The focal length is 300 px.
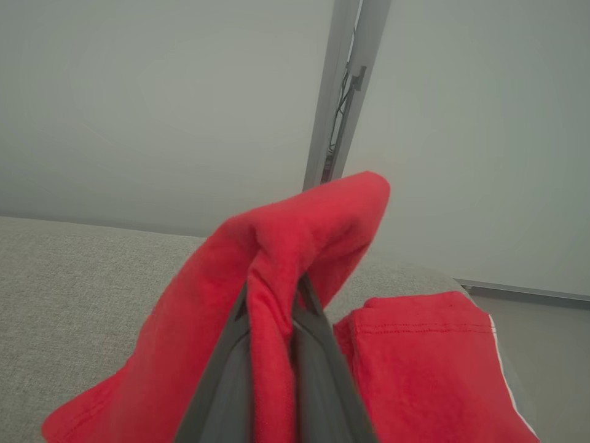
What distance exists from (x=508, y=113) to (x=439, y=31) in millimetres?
179

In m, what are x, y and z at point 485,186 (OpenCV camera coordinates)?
(0.356, -0.065, 0.597)

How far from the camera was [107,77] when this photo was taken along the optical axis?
49.3 cm

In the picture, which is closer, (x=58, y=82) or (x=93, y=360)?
(x=93, y=360)

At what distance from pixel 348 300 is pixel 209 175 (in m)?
0.396

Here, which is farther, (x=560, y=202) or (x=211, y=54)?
(x=560, y=202)

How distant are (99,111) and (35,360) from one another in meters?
0.455

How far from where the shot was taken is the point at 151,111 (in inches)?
20.58

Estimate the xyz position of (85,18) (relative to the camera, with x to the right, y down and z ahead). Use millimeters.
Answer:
(-313, -304, 445)

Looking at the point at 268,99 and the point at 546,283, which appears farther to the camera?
the point at 546,283

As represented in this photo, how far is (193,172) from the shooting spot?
0.588m

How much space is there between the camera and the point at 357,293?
12.82 inches

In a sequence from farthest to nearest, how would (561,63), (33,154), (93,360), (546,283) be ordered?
(546,283) > (33,154) > (561,63) > (93,360)

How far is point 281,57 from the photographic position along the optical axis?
476 millimetres

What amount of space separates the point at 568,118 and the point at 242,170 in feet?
1.806

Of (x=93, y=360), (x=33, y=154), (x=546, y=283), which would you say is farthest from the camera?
(x=546, y=283)

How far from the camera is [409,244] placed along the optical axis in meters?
0.695

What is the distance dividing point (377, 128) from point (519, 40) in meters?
0.222

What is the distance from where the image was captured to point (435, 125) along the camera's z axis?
21.12 inches

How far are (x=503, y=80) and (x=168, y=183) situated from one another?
1.969 ft

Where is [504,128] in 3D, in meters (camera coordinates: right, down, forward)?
(0.347, -0.153, 0.534)

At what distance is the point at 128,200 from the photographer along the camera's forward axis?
63.0cm

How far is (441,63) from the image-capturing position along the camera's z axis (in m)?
0.484
